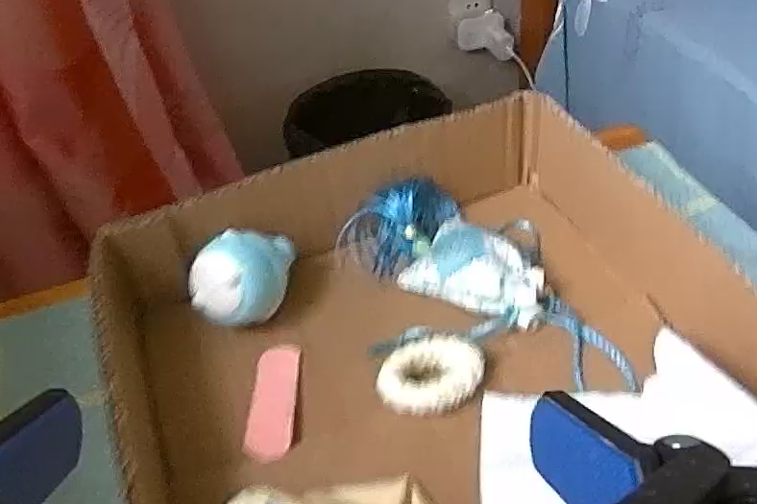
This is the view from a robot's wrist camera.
Which horizontal direction in the frame leads the white tissue to the pink flat strip?
=> left
To end up at the white tissue, should the blue tassel charm be nudged left or right?
=> right
To reach the white tissue, which way would the blue round plush toy need to slide across the image, right or left?
=> right
Which way must the black bin @ x=363, y=108 move to reach the blue round plush toy, left or right?
=> left
Is a finger opening of 9 cm too small for the blue round plush toy? (Y/N)
=> N
Which direction in the image, down or up, should the black bin @ x=363, y=108 be moved toward the pink flat strip?
=> down
